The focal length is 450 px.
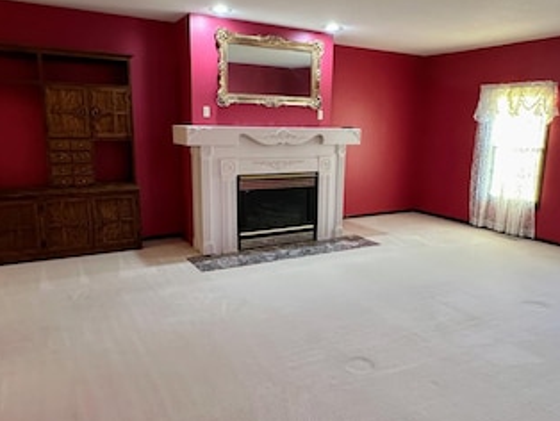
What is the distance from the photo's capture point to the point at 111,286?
397cm

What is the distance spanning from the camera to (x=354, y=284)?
401 cm

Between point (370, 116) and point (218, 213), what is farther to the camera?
point (370, 116)

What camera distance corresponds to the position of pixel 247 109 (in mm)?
5184

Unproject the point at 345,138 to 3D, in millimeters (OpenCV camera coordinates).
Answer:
(829, -887, 5584)

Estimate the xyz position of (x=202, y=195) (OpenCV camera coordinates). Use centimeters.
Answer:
(-81, -16, 490)

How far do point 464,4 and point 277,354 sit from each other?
331 cm

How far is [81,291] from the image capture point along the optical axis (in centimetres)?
383

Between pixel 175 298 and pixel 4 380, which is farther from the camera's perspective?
pixel 175 298

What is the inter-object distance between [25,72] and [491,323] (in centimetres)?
488

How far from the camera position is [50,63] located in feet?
15.9

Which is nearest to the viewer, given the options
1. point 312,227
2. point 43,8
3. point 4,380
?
point 4,380

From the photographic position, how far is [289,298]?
3.69 meters

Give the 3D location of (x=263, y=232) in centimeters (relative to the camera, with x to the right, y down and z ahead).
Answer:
(-18, 27, 533)

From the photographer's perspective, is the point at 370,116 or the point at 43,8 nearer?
the point at 43,8

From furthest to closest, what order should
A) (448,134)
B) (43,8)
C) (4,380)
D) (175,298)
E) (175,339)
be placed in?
1. (448,134)
2. (43,8)
3. (175,298)
4. (175,339)
5. (4,380)

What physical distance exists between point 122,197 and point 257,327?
256 cm

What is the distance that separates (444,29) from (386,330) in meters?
3.53

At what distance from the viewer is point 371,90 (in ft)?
21.7

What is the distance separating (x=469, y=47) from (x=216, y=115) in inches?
142

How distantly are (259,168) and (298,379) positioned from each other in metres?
3.04

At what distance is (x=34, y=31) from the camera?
15.2 feet

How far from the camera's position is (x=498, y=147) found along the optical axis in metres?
5.85
